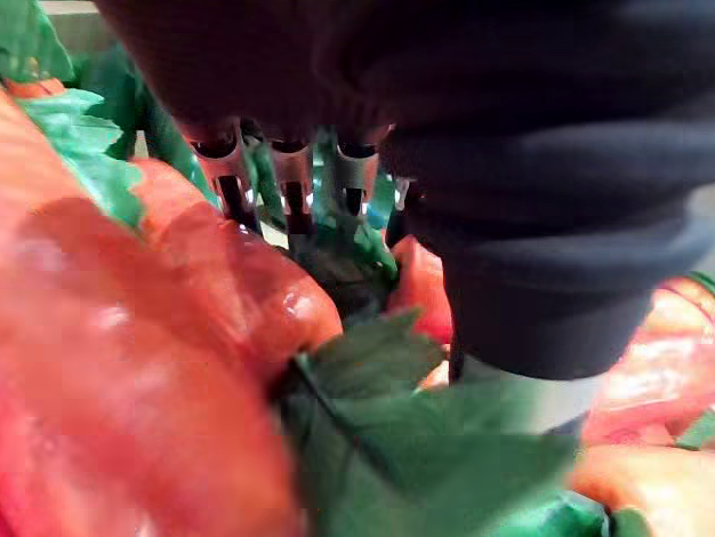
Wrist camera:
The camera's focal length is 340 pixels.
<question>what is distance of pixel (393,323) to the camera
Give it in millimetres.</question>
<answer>71</answer>
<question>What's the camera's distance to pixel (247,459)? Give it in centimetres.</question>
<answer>5</answer>
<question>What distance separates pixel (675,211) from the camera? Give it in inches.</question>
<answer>2</answer>
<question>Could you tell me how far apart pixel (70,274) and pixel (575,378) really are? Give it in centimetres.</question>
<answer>9</answer>
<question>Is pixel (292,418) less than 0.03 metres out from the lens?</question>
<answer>no</answer>
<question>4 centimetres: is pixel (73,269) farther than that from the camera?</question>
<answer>yes</answer>
